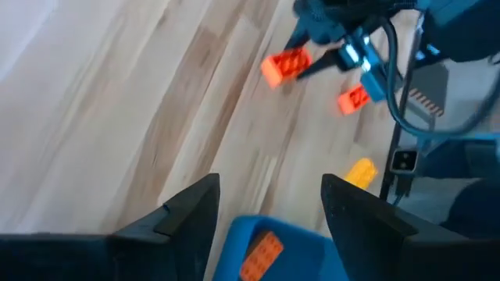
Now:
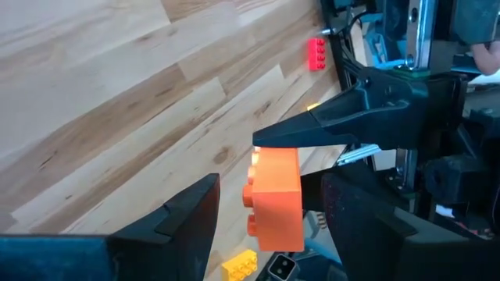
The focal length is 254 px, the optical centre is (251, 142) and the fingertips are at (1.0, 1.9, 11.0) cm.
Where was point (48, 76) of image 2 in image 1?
[118, 93]
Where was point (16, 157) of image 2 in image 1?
[136, 161]
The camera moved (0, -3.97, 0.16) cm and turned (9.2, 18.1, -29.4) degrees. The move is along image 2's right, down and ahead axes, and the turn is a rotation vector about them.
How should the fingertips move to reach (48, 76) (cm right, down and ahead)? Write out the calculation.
In image 1: (118, 93)
Lens distortion: small
Without the rotation = (118, 93) rotated by (-9.2, -18.1, 29.4) degrees = (48, 35)
Parallax in y = 35 − 76 = -41 px
Pixels from centre = 35 − 142 = -107 px
Depth = (focal length × move down − pixels from centre × move ahead) / parallax = (254 × (-3.97) − (-107) × 0.16) / (-41) = (-1008.38 − (-17.12)) / (-41) = -991.26 / (-41) = 24.2 cm
Right of the camera ≈ -19.6 cm
Down from the camera ≈ -6.4 cm
Offset = (right, down, depth) − fingertips = (-19.6, -6.4, 24.2) − (1.0, 1.9, 11.0) = (-20.6, -8.3, 13.2) cm
Between the fingers? no
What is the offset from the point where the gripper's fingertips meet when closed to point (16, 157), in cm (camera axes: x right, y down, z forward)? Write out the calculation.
In image 1: (136, 161)
Lens distortion: small
Without the rotation = (136, 161) rotated by (-9.2, -18.1, 29.4) degrees = (17, 113)
Parallax in y = 113 − 157 = -44 px
Pixels from centre = 113 − 142 = -29 px
Depth = (focal length × move down − pixels from centre × move ahead) / parallax = (254 × (-3.97) − (-29) × 0.16) / (-44) = (-1008.38 − (-4.64)) / (-44) = -1003.74 / (-44) = 22.8 cm
Right of the camera ≈ -21.4 cm
Down from the camera ≈ 1.3 cm
Offset = (right, down, depth) − fingertips = (-21.4, 1.3, 22.8) − (1.0, 1.9, 11.0) = (-22.4, -0.6, 11.8) cm
Between the fingers? no
